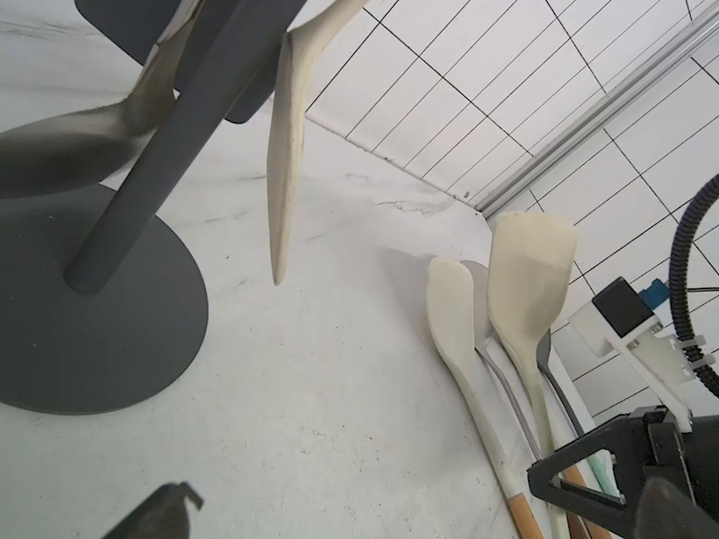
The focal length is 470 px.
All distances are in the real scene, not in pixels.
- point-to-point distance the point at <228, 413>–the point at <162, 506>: 0.203 metres
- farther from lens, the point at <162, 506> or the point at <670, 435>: The point at <670, 435>
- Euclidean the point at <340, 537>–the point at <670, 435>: 0.199 metres
